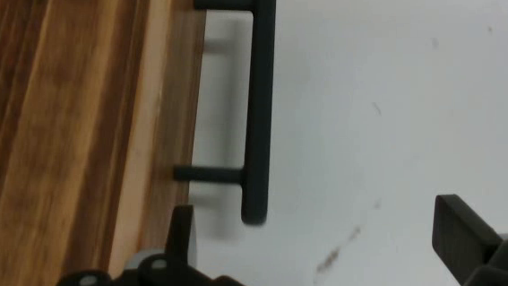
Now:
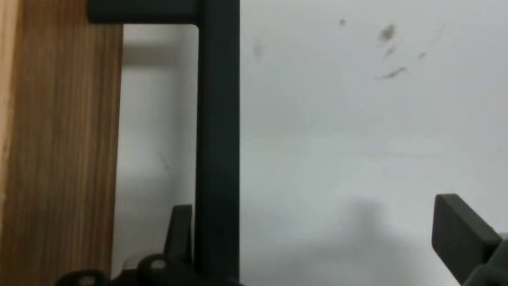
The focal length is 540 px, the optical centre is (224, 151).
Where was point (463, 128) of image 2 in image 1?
out of view
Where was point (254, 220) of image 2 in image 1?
[451, 148]
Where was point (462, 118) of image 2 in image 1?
out of view
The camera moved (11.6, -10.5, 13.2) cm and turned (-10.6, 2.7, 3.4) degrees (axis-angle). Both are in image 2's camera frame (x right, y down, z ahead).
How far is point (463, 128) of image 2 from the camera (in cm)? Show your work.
In image 1: out of view, so can't triangulate
Estimated depth ≈ 23.9 cm
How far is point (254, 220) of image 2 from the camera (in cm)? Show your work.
In image 1: (451, 148)
Lens distortion: small
With the camera's turn undone = (451, 148) rotated by (10.6, -2.7, -3.4) degrees = (422, 35)
Parallax in y = 35 − 220 = -185 px
Pixels from centre = 35 − 151 = -116 px
Depth = (focal length × move down − pixels from centre × move ahead) / parallax = (540 × (-10.5) − (-116) × 13.2) / (-185) = (-5670 − (-1531.2)) / (-185) = -4138.8 / (-185) = 22.4 cm
